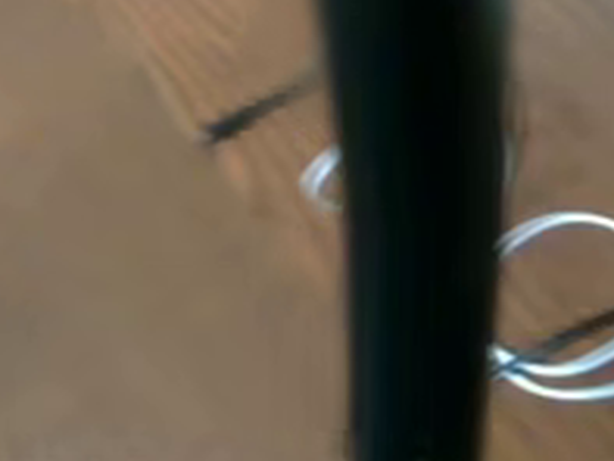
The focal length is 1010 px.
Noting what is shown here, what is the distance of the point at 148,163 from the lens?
548mm

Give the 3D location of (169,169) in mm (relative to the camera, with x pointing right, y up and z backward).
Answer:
(-69, 31, -541)

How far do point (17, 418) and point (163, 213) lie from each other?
0.401 feet

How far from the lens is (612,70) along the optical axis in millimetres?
500

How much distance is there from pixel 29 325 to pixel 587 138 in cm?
28.3

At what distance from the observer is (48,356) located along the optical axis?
1.609 ft

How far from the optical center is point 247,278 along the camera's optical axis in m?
0.48

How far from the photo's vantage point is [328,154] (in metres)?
0.52

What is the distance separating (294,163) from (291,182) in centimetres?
1.2

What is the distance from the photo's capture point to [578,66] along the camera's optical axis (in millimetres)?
507

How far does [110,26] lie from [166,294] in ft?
0.68

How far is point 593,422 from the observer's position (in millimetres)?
393

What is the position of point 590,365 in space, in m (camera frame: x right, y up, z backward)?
(0.118, -0.056, -0.407)

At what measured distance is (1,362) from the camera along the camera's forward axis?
0.50m

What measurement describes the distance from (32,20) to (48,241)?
0.593 ft

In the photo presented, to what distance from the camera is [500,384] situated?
413mm

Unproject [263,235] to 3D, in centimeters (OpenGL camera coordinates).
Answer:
(-1.9, -0.3, -49.7)

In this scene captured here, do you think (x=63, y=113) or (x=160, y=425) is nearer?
(x=160, y=425)

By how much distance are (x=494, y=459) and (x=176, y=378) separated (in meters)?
0.15
